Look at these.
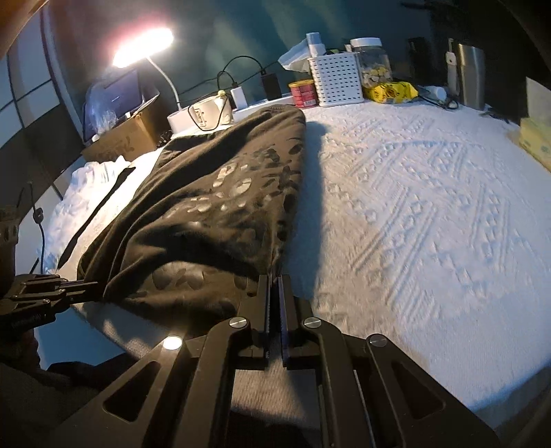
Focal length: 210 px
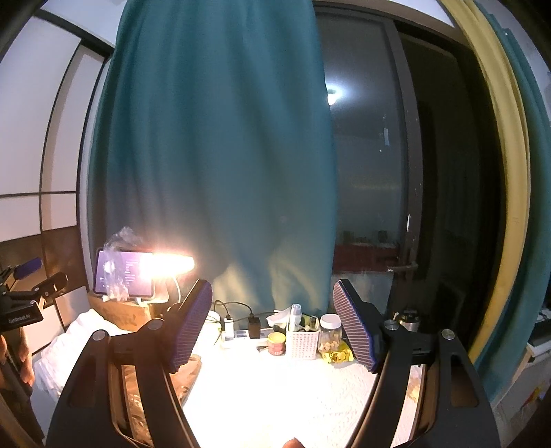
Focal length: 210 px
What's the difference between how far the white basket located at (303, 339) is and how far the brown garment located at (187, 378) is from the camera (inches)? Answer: The white basket located at (303, 339) sits 5.3 inches further back.
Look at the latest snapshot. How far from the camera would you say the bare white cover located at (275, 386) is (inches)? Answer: The bare white cover located at (275, 386) sits about 18.0 inches away.
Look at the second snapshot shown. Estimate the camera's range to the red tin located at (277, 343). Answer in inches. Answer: Close to 23.2 inches.
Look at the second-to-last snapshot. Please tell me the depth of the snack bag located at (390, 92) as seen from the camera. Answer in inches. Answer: It's roughly 12.2 inches from the lens.
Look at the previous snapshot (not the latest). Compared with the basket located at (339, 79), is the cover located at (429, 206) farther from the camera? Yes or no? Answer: No.
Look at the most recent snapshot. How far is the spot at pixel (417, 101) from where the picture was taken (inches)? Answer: Around 21.6 inches.
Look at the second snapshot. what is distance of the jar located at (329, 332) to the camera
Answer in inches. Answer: Around 22.0 inches.
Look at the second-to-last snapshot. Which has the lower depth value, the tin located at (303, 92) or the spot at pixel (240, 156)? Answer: The spot at pixel (240, 156) is closer to the camera.
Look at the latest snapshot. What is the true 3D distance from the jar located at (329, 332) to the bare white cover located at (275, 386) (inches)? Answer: They're about 8.7 inches apart.
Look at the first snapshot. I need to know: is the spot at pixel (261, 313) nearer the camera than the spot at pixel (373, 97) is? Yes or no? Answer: Yes.
